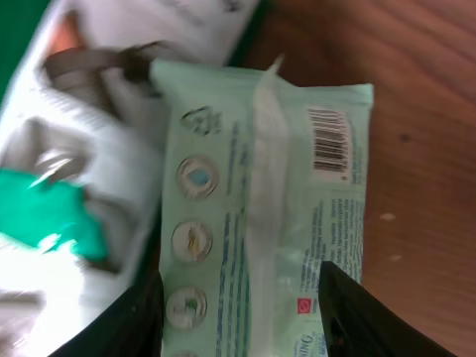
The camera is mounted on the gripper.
> From the jaws, how far left or right is the half-hidden mint packet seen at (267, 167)?
right by 1.0 cm
> Which direction and how far sideways to align the fingertips with the barcode?
1. left by 3.2 cm 2. right by 3.2 cm
2
> what depth is the half-hidden mint packet at
1. 20.9 cm 2. 9.5 cm 3. 4.3 cm 4. 2.0 cm
2
> Moving forward 1 cm along where it's aimed, does the hand stay short of the barcode?
1. No 2. Yes
2
